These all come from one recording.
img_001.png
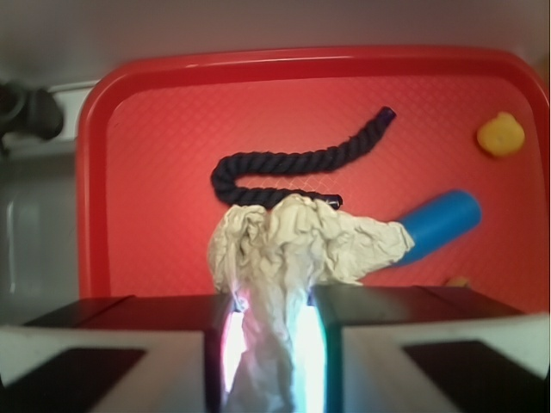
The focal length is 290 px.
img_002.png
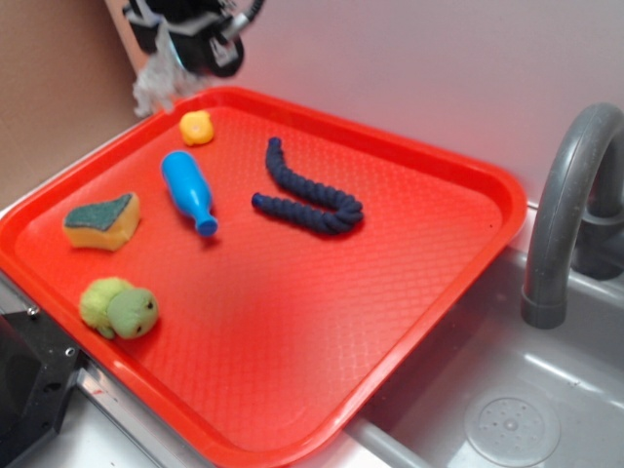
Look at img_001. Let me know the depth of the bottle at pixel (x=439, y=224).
~208 mm
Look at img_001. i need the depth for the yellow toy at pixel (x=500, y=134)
~222 mm
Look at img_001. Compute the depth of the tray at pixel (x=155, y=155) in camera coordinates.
~243 mm
